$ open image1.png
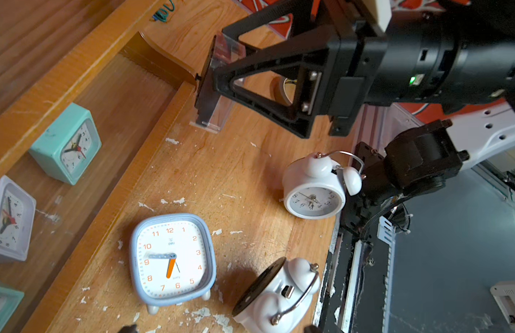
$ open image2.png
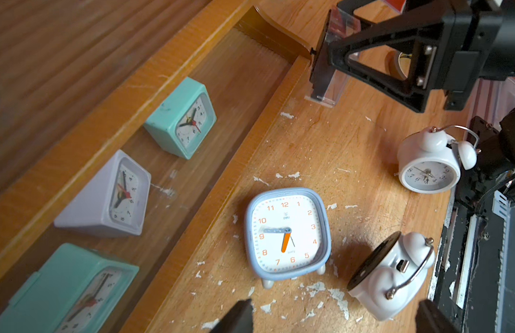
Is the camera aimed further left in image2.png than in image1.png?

yes

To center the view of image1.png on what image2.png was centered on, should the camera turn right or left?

left

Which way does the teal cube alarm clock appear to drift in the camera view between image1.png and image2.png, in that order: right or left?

right

